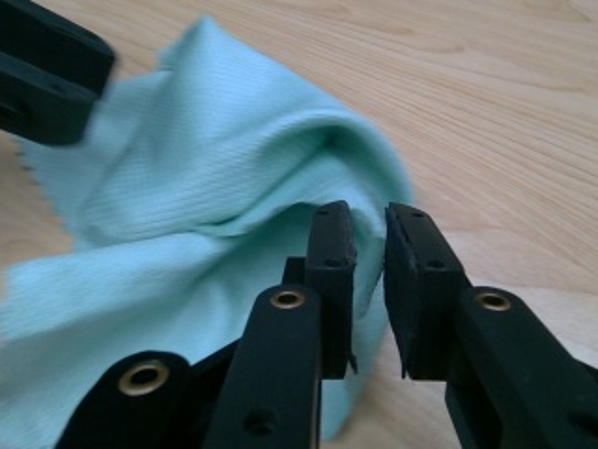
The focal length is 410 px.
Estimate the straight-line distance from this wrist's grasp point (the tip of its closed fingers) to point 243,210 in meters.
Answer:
0.051

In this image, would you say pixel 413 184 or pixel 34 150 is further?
pixel 34 150

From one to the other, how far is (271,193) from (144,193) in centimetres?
5.1

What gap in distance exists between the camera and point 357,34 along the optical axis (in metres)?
0.240

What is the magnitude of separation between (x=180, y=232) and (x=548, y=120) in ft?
0.554

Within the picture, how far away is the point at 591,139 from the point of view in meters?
0.168

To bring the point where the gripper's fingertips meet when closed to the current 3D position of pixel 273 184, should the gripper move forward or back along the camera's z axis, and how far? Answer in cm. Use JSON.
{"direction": "forward", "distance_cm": 3.3}

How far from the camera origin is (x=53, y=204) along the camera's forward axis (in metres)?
0.197

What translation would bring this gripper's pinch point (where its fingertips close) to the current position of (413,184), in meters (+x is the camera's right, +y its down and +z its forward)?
(0.031, -0.024, 0.059)

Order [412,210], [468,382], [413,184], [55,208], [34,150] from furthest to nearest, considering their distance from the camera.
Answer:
[34,150]
[55,208]
[413,184]
[412,210]
[468,382]

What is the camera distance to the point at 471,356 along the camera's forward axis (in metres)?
0.061

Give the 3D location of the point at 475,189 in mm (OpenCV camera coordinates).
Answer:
(74, -14, 164)

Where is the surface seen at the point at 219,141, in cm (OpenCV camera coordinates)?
(-2.8, -3.0, 15.0)

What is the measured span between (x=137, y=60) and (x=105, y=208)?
0.131m

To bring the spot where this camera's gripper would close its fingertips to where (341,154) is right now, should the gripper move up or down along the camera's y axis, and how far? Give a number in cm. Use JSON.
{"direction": "up", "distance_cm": 3.0}

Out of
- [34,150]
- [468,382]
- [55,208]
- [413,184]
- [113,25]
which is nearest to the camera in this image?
[468,382]

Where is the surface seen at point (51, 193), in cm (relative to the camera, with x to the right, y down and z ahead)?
(-11.6, -1.5, 20.1)

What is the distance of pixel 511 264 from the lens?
5.61 inches

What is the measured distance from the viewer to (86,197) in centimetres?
19.2

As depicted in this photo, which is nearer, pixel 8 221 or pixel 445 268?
pixel 445 268

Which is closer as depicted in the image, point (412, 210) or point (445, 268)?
point (445, 268)

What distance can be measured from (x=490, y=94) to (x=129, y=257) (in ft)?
0.582

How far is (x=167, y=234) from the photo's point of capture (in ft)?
0.491

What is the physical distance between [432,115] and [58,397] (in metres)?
0.185

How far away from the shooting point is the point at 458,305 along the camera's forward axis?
0.226 ft

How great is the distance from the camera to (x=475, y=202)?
16.0cm

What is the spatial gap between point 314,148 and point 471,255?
71mm
